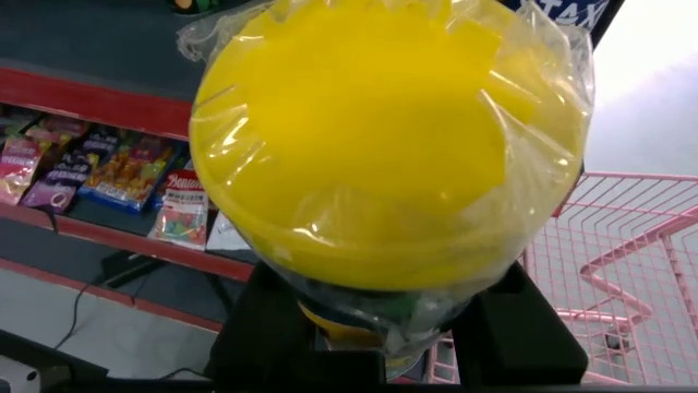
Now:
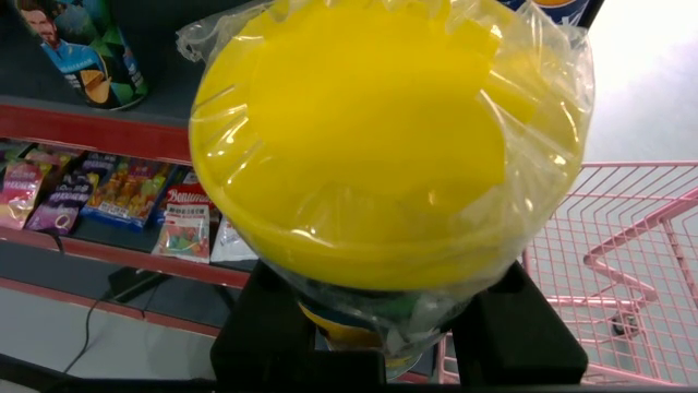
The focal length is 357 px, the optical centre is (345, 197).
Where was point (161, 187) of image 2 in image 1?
[162, 171]
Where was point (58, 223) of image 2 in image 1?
[54, 201]
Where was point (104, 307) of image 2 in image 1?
[94, 291]
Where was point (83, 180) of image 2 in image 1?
[82, 160]
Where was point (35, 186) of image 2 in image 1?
[33, 162]
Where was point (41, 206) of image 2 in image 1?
[38, 183]
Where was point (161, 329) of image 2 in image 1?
[151, 316]
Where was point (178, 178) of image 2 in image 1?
[179, 163]
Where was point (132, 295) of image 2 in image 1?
[123, 280]
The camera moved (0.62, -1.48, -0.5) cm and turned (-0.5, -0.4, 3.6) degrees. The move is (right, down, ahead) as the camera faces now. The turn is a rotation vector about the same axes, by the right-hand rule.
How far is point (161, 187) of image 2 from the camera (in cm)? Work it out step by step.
In image 1: (162, 171)
Lens distortion: small
With the camera's turn undone = (162, 171) rotated by (0.5, 0.4, -3.6) degrees = (164, 179)
Parallax in y = 179 − 187 = -8 px, too small to triangulate
Depth ≈ 80.3 cm
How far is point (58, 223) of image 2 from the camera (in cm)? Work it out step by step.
In image 1: (54, 201)
Lens distortion: small
With the camera's turn undone = (54, 201) rotated by (0.5, 0.4, -3.6) degrees = (59, 216)
Parallax in y = 216 − 223 = -7 px, too small to triangulate
Depth ≈ 78.6 cm
